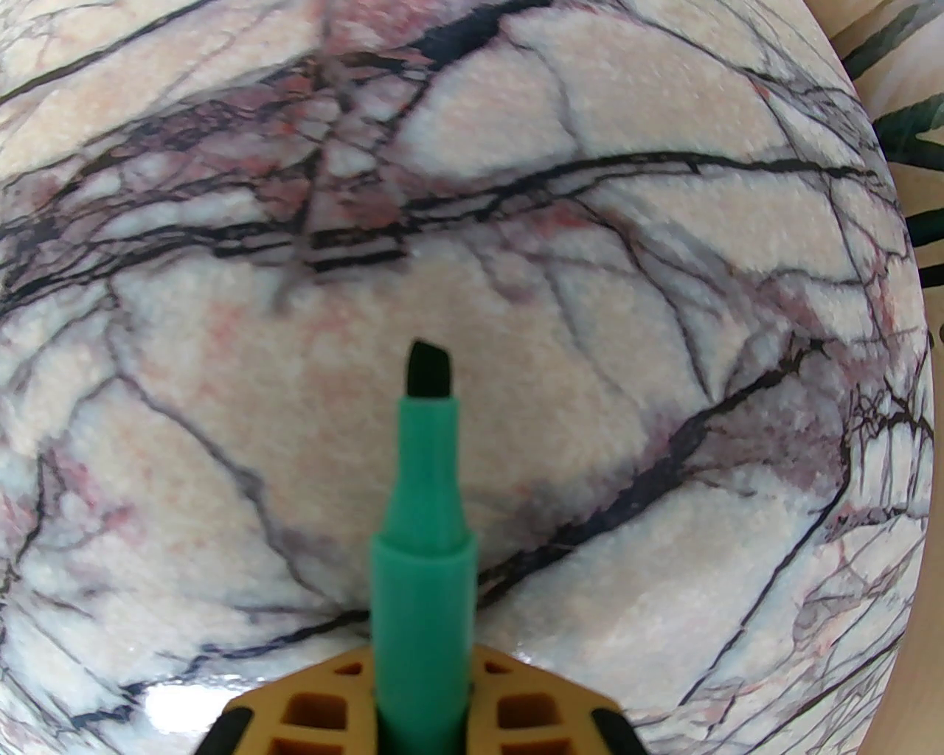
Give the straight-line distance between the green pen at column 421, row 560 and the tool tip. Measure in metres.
about 0.043 m
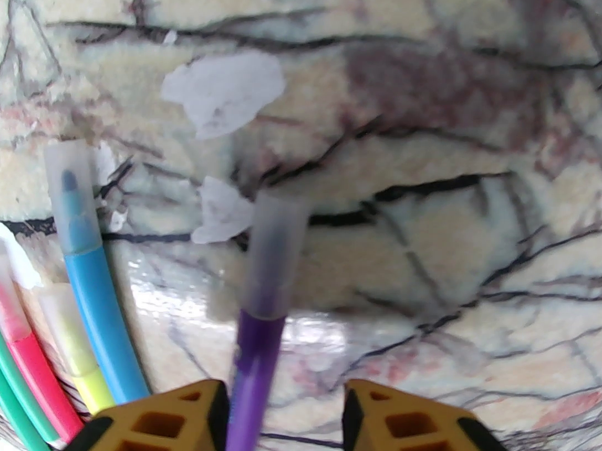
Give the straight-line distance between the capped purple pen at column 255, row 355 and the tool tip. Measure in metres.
about 0.022 m
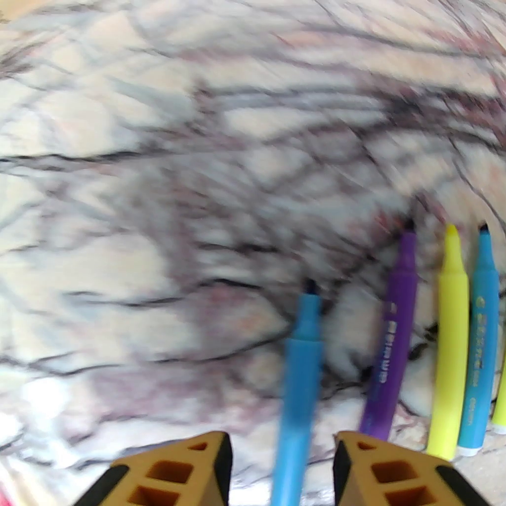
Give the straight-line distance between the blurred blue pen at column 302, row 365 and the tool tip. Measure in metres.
about 0.043 m
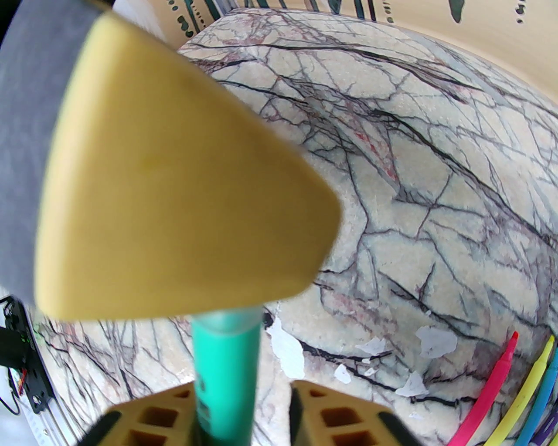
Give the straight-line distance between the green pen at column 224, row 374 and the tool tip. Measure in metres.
about 0.044 m
